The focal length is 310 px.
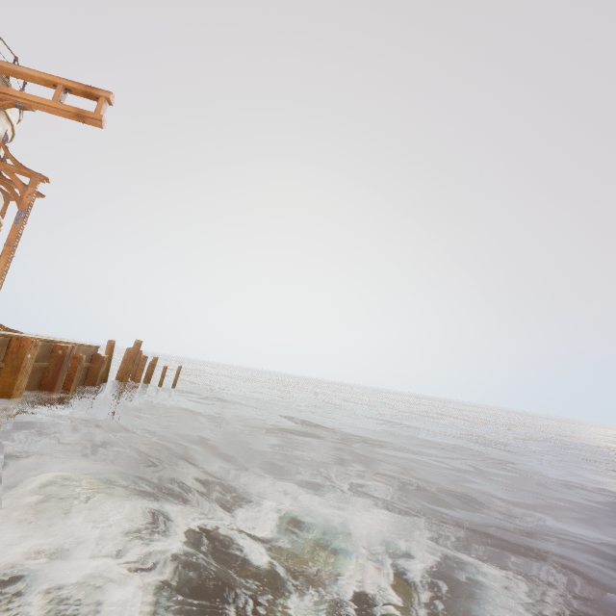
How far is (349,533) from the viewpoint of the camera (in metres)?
5.38

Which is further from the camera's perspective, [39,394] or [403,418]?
[403,418]

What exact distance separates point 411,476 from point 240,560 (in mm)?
7556

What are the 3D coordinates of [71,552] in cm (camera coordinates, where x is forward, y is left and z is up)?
(305, 234, -243)

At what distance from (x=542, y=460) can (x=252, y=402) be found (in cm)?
1806

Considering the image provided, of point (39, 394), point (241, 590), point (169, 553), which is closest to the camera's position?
point (241, 590)

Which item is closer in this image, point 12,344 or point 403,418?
point 12,344

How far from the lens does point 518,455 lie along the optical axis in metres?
17.4

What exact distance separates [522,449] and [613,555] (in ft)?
56.6

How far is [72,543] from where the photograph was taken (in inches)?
125

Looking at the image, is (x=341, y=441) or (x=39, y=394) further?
(x=341, y=441)

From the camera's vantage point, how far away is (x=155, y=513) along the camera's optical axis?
504cm

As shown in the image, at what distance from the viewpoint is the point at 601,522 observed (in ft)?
26.7

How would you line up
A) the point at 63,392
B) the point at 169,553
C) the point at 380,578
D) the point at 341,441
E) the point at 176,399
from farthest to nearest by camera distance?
the point at 176,399 → the point at 341,441 → the point at 63,392 → the point at 380,578 → the point at 169,553

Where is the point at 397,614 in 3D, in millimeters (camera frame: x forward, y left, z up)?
(2924, -854, -2910)

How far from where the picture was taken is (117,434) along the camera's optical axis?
9172 millimetres

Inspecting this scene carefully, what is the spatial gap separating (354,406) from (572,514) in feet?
88.2

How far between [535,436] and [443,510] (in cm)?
3447

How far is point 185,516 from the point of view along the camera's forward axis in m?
5.09

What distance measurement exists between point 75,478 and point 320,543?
15.5 ft

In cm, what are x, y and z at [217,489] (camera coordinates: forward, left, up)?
(636, 188, -375)

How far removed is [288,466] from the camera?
870 centimetres

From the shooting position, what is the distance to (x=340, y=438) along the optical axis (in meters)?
14.2
